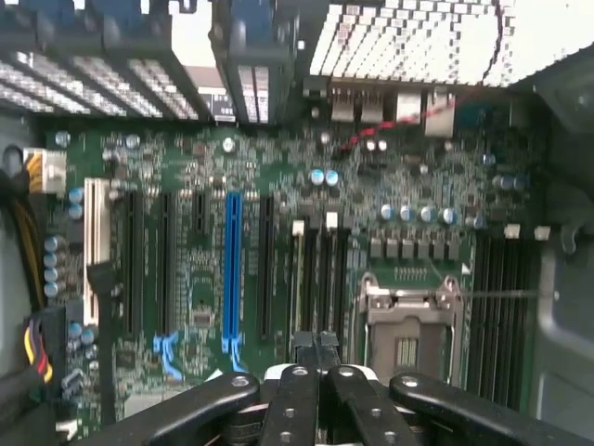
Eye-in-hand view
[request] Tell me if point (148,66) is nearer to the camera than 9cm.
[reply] no
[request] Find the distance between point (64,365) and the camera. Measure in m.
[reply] 0.227m
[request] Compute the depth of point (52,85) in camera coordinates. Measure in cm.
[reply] 16.1cm
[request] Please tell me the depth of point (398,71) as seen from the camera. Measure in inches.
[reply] 7.2in
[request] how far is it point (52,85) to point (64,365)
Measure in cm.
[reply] 16.8cm
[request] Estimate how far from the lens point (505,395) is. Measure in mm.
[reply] 248mm
